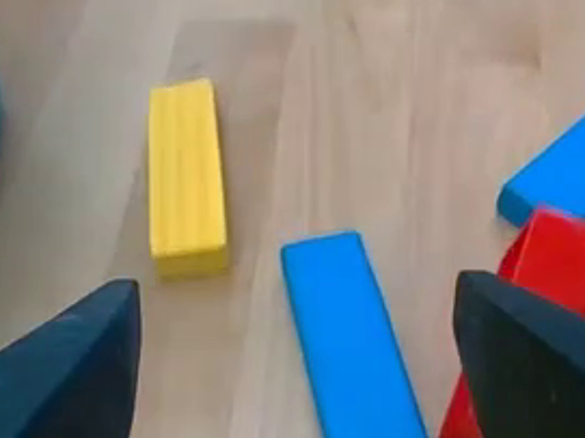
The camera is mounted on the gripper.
Need the farther of the blue bar seen at (359,370) and the yellow bar seen at (186,175) from the camera. Use a full sentence.
Of the blue bar seen at (359,370) and the yellow bar seen at (186,175), the one with the larger depth is the yellow bar.

Need the farther of the spot at (309,419) and the spot at (236,201) from the camera. Use a full sentence.
Of the spot at (309,419) and the spot at (236,201), the one with the larger depth is the spot at (236,201).

Need the farther of the spot at (363,311) and the spot at (309,223) from the camera. Use a full sentence.
Of the spot at (363,311) and the spot at (309,223), the one with the larger depth is the spot at (309,223).

10 cm: is the spot at (514,227) farther than that from the camera?
yes

